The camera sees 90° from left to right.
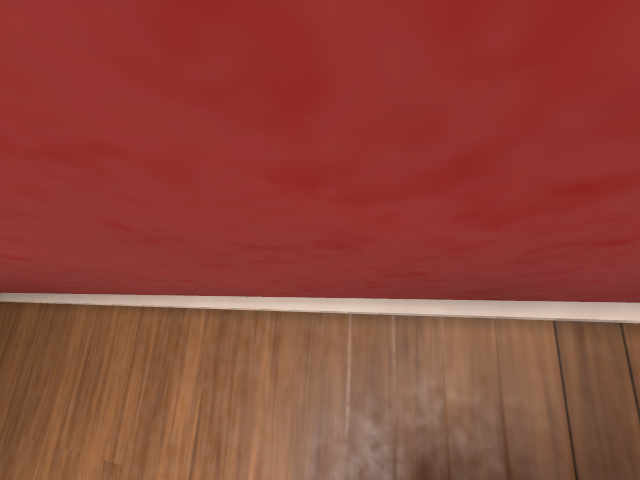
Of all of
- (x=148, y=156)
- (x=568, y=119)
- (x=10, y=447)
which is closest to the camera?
(x=568, y=119)

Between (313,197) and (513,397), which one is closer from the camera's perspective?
(313,197)

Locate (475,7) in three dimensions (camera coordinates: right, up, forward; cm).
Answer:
(5.1, 7.6, 10.5)

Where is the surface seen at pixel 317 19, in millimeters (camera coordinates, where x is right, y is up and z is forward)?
(-1, 77, 112)

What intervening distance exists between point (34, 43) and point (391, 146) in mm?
168

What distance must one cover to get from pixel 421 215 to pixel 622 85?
16.2cm

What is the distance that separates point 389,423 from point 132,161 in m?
0.972

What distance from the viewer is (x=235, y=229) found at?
1.172 ft

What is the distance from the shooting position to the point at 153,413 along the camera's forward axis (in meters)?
1.222

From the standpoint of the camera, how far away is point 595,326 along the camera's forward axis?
814mm

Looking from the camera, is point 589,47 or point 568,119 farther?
point 568,119

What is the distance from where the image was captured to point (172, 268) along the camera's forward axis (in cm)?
63.3

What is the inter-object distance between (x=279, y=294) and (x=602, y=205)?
839 millimetres

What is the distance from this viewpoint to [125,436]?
1239 mm

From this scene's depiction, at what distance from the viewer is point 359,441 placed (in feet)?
3.074

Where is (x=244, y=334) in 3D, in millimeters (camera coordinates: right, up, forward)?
(-278, -348, 1175)

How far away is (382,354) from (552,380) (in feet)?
1.427

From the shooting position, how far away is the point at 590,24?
108 millimetres

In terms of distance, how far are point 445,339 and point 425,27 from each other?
95.3 centimetres

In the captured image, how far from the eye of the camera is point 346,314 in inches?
41.60

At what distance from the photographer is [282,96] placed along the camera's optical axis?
0.150 meters

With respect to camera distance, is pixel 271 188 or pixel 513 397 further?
pixel 513 397

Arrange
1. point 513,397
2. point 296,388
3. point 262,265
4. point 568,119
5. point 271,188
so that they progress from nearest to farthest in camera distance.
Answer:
point 568,119
point 271,188
point 262,265
point 513,397
point 296,388
